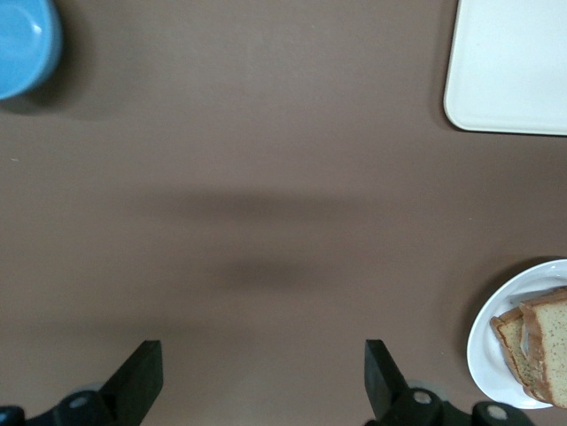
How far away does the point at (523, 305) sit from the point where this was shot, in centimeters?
41.0 cm.
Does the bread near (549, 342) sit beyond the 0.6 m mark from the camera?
No.
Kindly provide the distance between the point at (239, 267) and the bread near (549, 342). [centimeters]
37.6 cm.
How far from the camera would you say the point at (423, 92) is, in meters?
0.379 m.
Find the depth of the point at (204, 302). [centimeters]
42.1 cm.
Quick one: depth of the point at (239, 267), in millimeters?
413 mm.
